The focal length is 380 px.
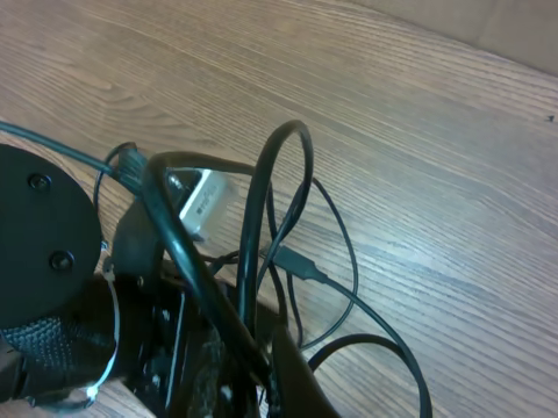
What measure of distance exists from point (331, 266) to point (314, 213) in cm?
6.3

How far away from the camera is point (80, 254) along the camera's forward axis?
0.108 m

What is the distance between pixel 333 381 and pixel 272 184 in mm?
224

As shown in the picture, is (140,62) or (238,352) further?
(140,62)

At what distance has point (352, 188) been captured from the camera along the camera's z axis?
43.5 centimetres

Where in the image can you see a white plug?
(200, 194)

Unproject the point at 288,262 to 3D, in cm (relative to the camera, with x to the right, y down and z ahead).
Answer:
(1.1, 6.0, 42.1)

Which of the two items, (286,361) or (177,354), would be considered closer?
(286,361)

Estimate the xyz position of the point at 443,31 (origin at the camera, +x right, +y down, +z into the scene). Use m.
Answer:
(0.201, -0.217, 0.464)

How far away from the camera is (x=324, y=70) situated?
18.85 inches

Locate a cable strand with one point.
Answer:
(248, 232)

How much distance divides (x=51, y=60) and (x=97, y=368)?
550mm

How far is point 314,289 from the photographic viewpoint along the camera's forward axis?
16.22 inches

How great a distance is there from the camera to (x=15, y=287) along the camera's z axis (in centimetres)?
9.2

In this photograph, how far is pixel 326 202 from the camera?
1.427 ft

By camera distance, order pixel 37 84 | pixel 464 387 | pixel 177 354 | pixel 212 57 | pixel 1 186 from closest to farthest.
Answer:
1. pixel 1 186
2. pixel 177 354
3. pixel 464 387
4. pixel 212 57
5. pixel 37 84

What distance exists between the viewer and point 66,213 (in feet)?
0.365

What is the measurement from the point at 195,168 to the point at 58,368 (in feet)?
0.373

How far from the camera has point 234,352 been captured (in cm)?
7.5
